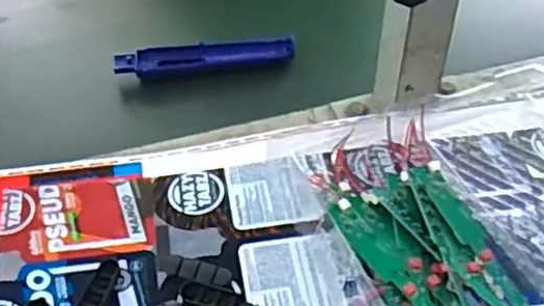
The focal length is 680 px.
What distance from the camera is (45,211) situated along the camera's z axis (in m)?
0.512

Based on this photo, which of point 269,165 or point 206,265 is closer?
point 206,265

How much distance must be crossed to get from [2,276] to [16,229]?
1.57 inches

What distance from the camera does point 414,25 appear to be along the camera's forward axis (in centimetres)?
54.2

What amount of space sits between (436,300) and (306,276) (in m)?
0.086

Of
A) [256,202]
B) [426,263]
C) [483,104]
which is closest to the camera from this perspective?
[426,263]

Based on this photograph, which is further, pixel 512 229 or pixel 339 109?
pixel 339 109

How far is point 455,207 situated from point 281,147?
140mm

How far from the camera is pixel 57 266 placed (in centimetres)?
48.0

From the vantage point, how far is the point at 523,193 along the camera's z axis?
534 millimetres

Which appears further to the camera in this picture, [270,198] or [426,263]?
[270,198]

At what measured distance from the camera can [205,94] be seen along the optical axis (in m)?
0.666

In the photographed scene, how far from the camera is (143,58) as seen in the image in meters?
0.654

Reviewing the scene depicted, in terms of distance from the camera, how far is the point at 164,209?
0.521m

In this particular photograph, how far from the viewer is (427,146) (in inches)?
21.27

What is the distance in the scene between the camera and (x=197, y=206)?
523 millimetres

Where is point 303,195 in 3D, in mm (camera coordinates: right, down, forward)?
(23, 32, 525)

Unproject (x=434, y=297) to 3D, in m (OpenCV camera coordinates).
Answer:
(0.103, 0.092, 0.451)

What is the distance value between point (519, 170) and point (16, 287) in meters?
0.390

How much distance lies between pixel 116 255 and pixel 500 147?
12.45 inches

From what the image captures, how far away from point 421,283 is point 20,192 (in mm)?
306

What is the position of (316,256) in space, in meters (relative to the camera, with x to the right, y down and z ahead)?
(0.031, 0.073, 0.488)

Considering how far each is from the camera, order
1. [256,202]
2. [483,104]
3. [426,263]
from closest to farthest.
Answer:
1. [426,263]
2. [256,202]
3. [483,104]
